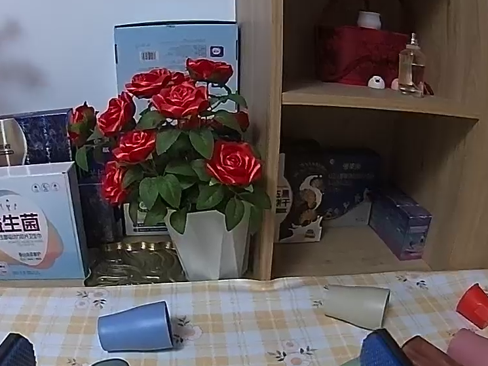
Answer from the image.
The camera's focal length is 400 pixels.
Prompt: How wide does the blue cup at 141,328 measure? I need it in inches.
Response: around 2.5 in

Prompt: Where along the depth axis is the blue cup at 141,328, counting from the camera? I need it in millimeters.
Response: around 555 mm

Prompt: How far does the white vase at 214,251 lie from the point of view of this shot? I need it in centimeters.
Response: around 70.8 cm

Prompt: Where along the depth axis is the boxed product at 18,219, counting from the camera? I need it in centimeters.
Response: around 74.5 cm

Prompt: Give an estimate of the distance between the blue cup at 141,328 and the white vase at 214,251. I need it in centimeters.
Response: around 21.2 cm

